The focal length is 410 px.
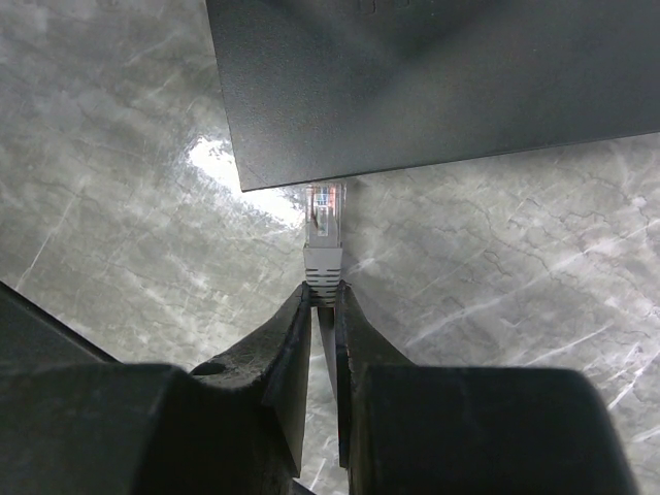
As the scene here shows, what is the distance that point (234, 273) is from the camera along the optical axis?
0.16 metres

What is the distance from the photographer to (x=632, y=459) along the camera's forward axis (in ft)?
0.52

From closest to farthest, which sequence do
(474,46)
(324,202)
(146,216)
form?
1. (474,46)
2. (324,202)
3. (146,216)

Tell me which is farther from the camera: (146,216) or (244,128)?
(146,216)

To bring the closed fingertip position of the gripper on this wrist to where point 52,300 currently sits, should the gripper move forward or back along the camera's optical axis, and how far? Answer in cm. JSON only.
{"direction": "forward", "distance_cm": 2.3}

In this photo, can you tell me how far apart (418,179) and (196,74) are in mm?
89

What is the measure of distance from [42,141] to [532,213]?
188 millimetres

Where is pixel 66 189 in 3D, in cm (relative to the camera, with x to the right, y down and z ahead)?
(-10.8, -2.2, 16.1)

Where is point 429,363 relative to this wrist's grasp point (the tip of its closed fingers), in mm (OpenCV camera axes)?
(42, 28, 11)

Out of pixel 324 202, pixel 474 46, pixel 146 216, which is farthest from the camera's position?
pixel 146 216

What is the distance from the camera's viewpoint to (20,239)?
0.549ft

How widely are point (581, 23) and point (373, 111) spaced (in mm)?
60

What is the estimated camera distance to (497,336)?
15.5 centimetres

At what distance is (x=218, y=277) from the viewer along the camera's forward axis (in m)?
0.16

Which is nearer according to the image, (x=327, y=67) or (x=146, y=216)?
(x=327, y=67)

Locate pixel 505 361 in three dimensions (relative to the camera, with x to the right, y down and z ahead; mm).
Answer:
(65, 45, 157)

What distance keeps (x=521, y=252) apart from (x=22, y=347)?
211 mm

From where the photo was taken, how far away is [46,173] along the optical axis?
16.0 cm

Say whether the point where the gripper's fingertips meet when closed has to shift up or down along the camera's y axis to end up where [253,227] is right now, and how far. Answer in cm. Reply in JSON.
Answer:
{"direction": "up", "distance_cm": 2.5}

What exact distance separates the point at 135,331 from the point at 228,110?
0.10m

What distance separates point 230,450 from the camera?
0.05 metres

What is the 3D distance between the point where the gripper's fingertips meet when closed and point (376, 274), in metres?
0.02

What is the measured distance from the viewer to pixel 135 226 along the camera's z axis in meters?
0.16

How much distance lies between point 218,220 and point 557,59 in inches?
4.87

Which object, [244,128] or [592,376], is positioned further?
[592,376]

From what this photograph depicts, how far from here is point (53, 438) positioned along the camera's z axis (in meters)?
0.03

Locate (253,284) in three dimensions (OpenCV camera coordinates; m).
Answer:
(-0.033, 0.015, 0.161)
